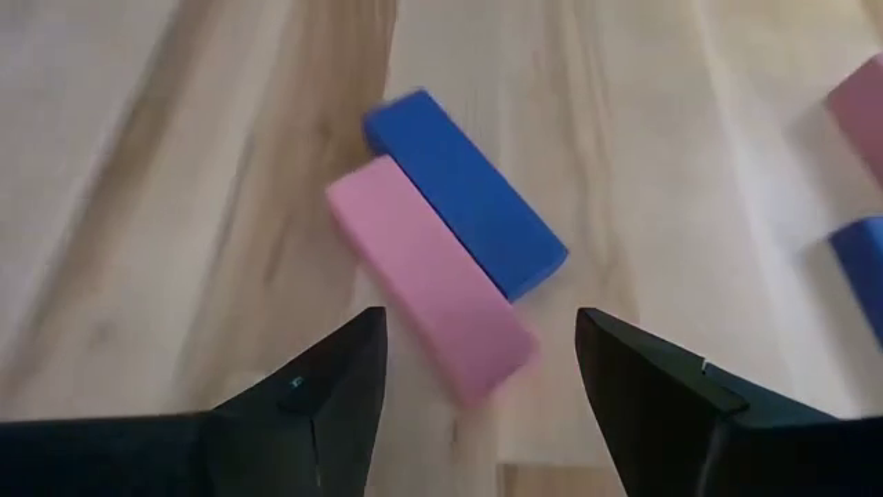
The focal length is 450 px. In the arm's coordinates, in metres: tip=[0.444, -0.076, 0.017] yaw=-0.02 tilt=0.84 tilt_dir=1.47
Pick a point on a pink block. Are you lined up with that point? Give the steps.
Pink block: at (429, 300)
Spot straight below the gripper: (488, 337)
Offset right in the image ≈ -0.016 m
Offset up in the image ≈ 0.010 m
Image right, in the arm's axes = (cos(yaw), sin(yaw)) = (cos(-0.02), sin(-0.02)) = (1.000, -0.020)
Image up, in the arm's axes = (-sin(yaw), cos(yaw)) = (0.020, 1.000)
Move = offset right × image right + offset up × image up = -0.016 × (1.000, -0.020) + 0.010 × (0.020, 1.000) = (-0.016, 0.010) m
Target = tip + move = (0.444, -0.076) + (-0.016, 0.010) = (0.428, -0.066) m
Distance to move = √((-0.016)² + 0.010²) = 0.019 m
Lined up (within 0.02 m)? 0.019 < 0.02, so yes
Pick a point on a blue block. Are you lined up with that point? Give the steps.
Blue block: at (467, 214)
Spot straight below the gripper: (488, 337)
Offset right in the image ≈ -0.006 m
Offset up in the image ≈ 0.036 m
Image right, in the arm's axes = (cos(yaw), sin(yaw)) = (cos(-0.02), sin(-0.02)) = (1.000, -0.020)
Image up, in the arm's axes = (-sin(yaw), cos(yaw)) = (0.020, 1.000)
Move = offset right × image right + offset up × image up = -0.006 × (1.000, -0.020) + 0.036 × (0.020, 1.000) = (-0.005, 0.036) m
Target = tip + move = (0.444, -0.076) + (-0.005, 0.036) = (0.439, -0.040) m
Distance to move = √((-0.005)² + 0.036²) = 0.036 m
Lined up (within 0.02 m)? 0.036 ≥ 0.02, so no
